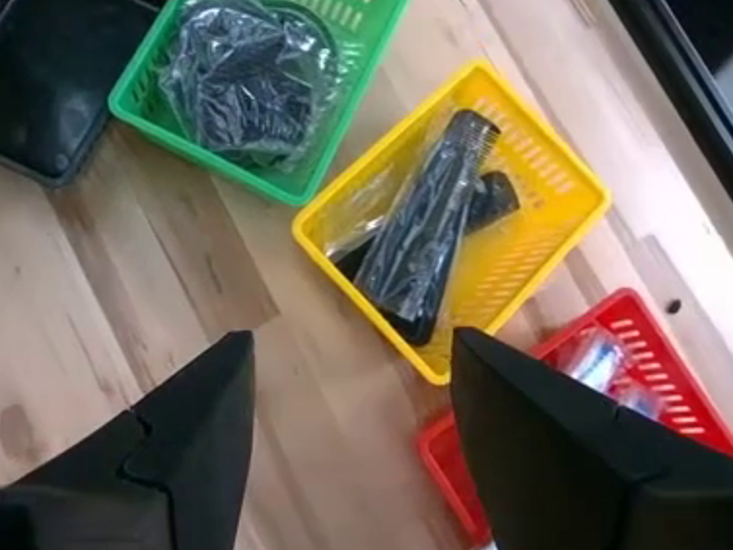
[INFO] gripper advance to level with the yellow basket at pixel (x=516, y=249) (centimeters): 25.9
[INFO] left or right from the gripper to the yellow basket at pixel (x=516, y=249): right
[INFO] fingertip-to-red basket at pixel (x=621, y=313) lateral offset (centimeters; use signs: + is right): 16.8
[INFO] end effector approach offset of the red basket at pixel (x=621, y=313) (centimeters): 22.0
